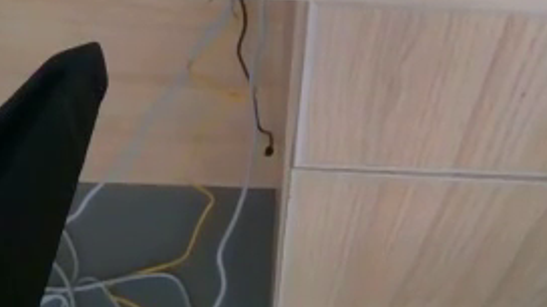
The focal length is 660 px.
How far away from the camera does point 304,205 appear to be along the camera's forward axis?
0.414 metres

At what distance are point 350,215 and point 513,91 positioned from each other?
13.5cm

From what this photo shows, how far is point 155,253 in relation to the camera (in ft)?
4.118

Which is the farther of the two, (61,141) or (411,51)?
(411,51)

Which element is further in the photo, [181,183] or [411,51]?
[181,183]

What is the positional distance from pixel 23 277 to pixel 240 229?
1.188m

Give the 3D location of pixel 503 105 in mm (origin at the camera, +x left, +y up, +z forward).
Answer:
(-123, 25, 343)

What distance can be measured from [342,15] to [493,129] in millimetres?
117

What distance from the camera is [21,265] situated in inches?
3.66

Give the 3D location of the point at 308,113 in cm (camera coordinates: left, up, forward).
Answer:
(-2.0, 2.2, 35.6)

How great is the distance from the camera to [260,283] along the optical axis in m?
1.218

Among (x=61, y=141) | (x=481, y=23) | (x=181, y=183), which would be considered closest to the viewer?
(x=61, y=141)

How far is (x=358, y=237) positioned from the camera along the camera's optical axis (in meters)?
0.445

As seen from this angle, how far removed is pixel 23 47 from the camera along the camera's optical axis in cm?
102.6

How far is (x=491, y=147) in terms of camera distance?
36.9 centimetres

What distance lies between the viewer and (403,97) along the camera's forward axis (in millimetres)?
343

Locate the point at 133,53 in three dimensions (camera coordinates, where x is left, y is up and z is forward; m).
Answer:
(0.209, 0.155, 1.023)

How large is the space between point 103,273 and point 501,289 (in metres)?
0.882

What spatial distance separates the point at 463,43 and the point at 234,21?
66.5 cm

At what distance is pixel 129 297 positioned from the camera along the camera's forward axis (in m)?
1.215

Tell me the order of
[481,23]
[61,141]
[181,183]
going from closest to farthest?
1. [61,141]
2. [481,23]
3. [181,183]

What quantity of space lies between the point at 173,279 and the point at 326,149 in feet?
2.966
